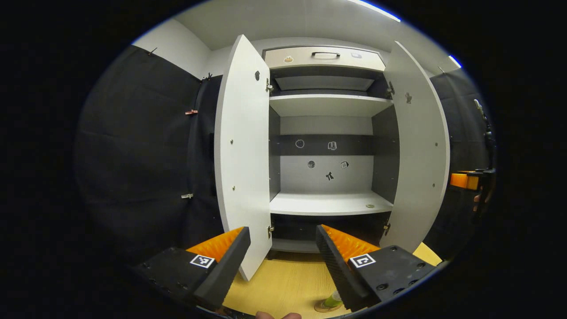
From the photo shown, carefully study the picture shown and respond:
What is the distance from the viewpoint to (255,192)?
0.37 meters

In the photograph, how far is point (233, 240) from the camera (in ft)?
0.37

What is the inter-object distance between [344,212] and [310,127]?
0.50m

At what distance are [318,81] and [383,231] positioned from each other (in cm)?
81.8

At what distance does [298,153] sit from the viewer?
730 millimetres

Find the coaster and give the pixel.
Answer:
(322, 307)

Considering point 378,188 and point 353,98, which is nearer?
point 353,98

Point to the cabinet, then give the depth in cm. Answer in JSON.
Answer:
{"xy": [330, 133], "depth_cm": 69.2}

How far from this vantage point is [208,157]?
958mm

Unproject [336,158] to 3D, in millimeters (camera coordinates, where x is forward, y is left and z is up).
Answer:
(691, -277, 14)

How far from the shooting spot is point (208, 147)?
3.134ft

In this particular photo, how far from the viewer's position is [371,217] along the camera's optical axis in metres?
0.56

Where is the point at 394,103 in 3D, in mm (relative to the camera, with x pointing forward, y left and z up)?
(364, -413, 242)

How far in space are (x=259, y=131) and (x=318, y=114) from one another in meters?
0.42

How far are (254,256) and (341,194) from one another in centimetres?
50.1

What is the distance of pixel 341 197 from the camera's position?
591 millimetres

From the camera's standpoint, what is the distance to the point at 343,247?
0.09m

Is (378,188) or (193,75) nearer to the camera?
(378,188)

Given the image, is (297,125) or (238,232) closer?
(238,232)
